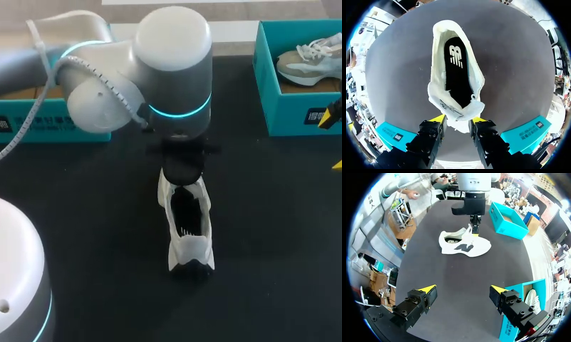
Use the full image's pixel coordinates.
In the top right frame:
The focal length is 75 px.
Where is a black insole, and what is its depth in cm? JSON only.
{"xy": [457, 79], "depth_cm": 18.0}
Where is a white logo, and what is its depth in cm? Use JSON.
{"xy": [455, 56], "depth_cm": 16.8}
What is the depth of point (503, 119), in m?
0.24
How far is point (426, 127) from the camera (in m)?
0.07
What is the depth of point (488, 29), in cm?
17.9
